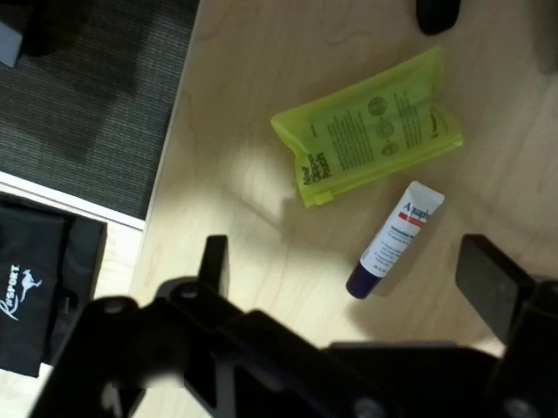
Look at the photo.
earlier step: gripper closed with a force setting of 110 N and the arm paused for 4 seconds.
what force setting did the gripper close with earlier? 110 N
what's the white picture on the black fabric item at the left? it's a white leaping kangaroo next to some lettering.
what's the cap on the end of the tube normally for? keeping the contents sealed in
The yellow pouch seen at (365, 128) vs the spot at (192, 205): is the first one nearer the camera? Yes.
The dark purple cap seen at (363, 282) — depth? Roughly is fine. 28 cm, roughly.
Is the spot at (557, 231) less than 10 cm from the camera? No.
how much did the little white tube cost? the photo doesn't show a price, so i can't tell.
